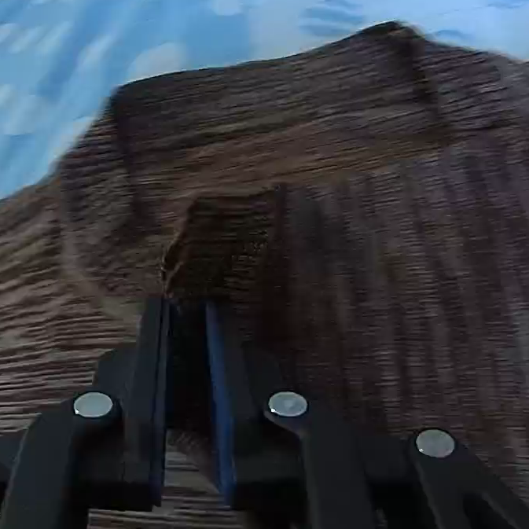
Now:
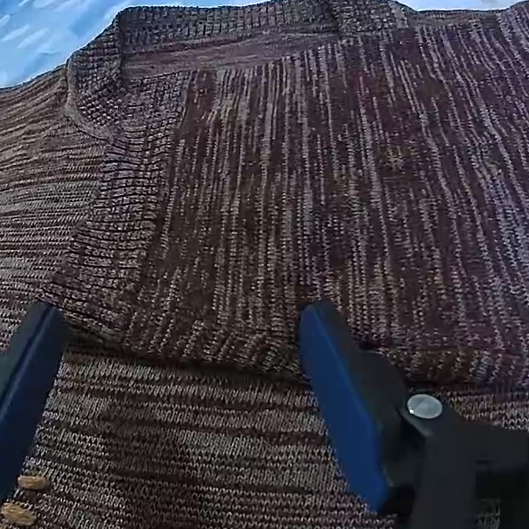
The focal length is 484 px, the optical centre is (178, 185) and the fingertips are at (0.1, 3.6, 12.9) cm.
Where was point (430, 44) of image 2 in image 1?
out of view
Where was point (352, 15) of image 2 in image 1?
[452, 87]
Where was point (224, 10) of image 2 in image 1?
[254, 69]
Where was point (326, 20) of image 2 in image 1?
[411, 88]
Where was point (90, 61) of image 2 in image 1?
[82, 175]
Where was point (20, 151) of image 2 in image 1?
[26, 340]
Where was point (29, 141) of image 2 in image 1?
[33, 322]
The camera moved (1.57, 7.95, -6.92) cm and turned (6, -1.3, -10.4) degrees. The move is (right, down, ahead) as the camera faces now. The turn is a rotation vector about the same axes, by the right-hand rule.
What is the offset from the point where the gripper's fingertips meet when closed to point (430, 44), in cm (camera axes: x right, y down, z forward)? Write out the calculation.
Same point in image 1: out of view, so can't triangulate
Estimated depth ~ 17.2 cm
Right of the camera ~ 10.2 cm
Down from the camera ~ -5.7 cm
Offset = (right, down, depth) - fingertips = (10.2, -5.7, 17.2) - (0.1, 3.6, 12.9) = (10.1, -9.3, 4.3) cm
Between the fingers? no
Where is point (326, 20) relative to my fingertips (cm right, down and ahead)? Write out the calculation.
Same point in image 1: (411, 88)
Lens distortion: significant, but it mostly cancels in the depth
Corrected for the turn = (411, 88) rotated by (-6, 1.3, 10.4) degrees = (431, 183)
Shift in y = 183 - 20 = 163 px
Pixels from centre = 183 - 185 = -2 px
Depth = (focal length * move down - pixels from centre * move ahead) / shift = (484 * 7.95 - (-2) * (-6.92)) / 163 = (3847.8 - 13.84) / 163 = 3833.96 / 163 = 23.5 cm
Right of the camera ~ 7.8 cm
Down from the camera ~ -8.7 cm
Offset = (right, down, depth) - fingertips = (7.8, -8.7, 23.5) - (0.1, 3.6, 12.9) = (7.7, -12.3, 10.6) cm
Between the fingers? no
